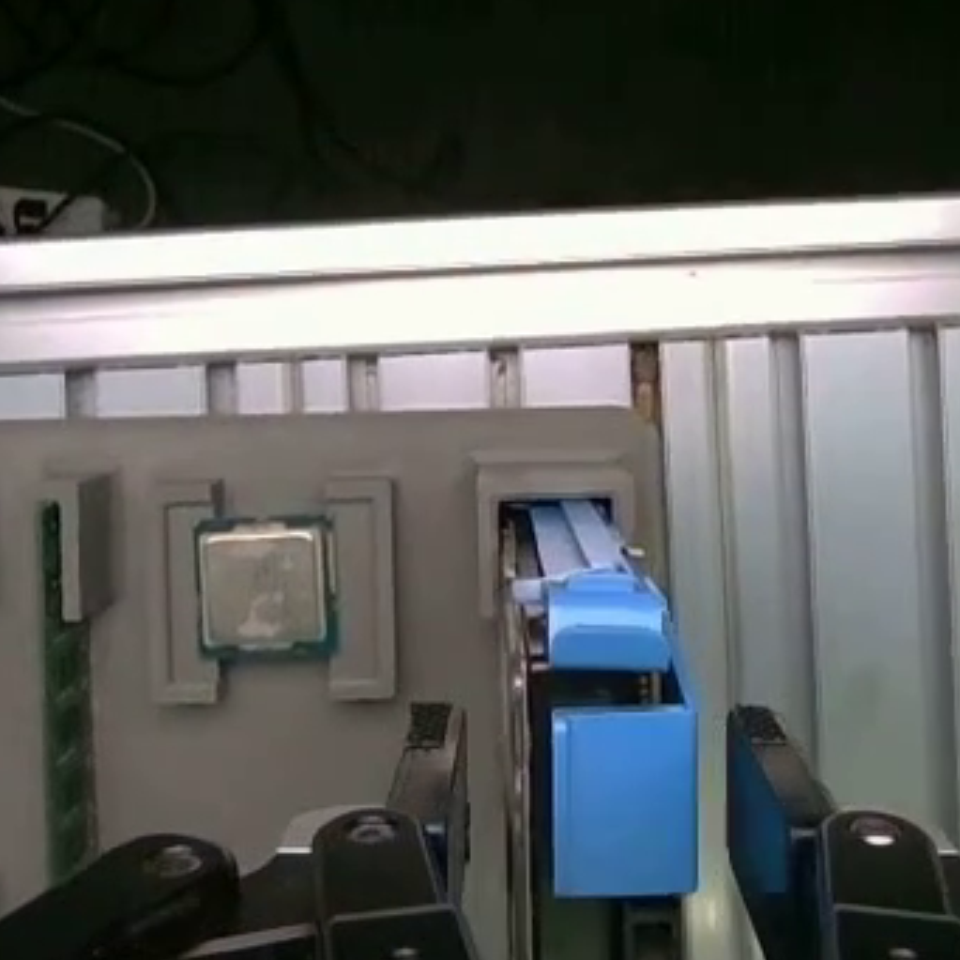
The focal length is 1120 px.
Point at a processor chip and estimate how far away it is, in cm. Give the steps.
Pixel: (263, 586)
Endpoints: (262, 520), (266, 653)
Span in the image = √((266 - 262)² + (653 - 520)²) = 133 px
Real span ≈ 3.5 cm
Distance = focal length · real span / span in the image = 1120 · 3.5 / 133 = 29.5 cm
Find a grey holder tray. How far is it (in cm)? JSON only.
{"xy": [412, 480], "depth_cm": 30.6}
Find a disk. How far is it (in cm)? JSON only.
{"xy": [595, 713], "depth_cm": 15.8}
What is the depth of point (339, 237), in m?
0.314
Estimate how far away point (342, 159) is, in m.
1.151
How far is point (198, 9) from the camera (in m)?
1.150
